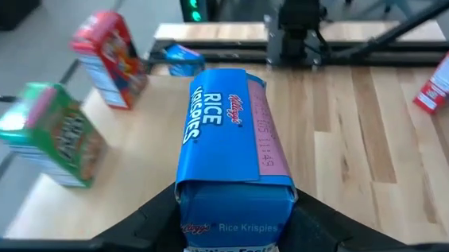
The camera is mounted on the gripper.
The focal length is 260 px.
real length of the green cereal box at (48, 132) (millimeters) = 125
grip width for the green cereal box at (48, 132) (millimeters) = 79
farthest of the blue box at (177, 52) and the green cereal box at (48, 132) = blue box
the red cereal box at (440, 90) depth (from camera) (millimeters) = 473
